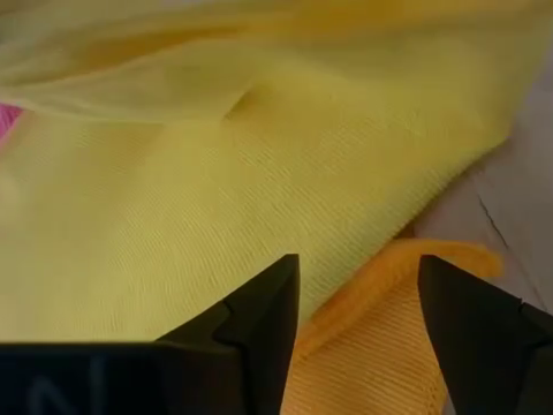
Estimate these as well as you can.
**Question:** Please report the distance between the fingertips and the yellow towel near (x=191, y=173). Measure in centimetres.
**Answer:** 11.6 centimetres

